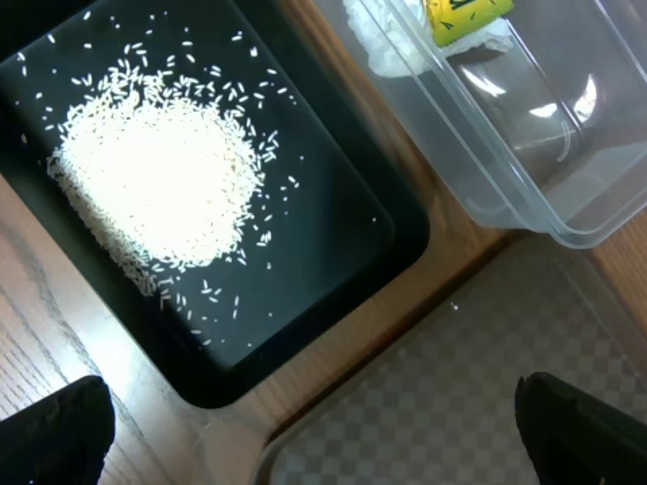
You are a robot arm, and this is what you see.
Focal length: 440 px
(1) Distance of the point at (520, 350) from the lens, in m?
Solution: 0.329 m or so.
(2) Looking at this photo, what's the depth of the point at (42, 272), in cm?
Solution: It's roughly 27.8 cm from the lens.
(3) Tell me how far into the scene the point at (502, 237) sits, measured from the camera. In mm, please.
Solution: I'd estimate 330 mm.
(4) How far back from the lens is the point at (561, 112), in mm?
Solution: Around 328 mm.
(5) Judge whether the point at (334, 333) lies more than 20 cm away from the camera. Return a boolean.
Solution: True
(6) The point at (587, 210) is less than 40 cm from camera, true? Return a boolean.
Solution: True
